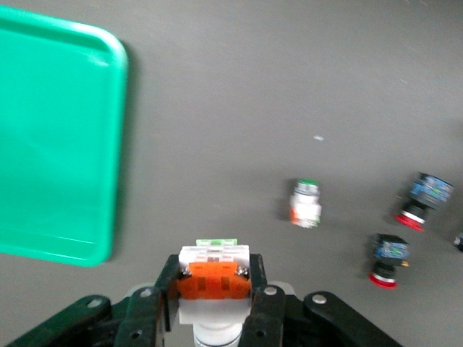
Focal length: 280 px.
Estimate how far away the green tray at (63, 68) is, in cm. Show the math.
Actual span ≈ 32.9 cm
Edge pixels: (63, 20), (63, 262)
Apparent span = 262 - 20 = 242 px
Depth = focal length · actual span / apparent span = 280 · 32.9 / 242 = 38.1 cm
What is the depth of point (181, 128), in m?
0.388
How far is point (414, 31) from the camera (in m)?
0.352
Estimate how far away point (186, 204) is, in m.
0.419
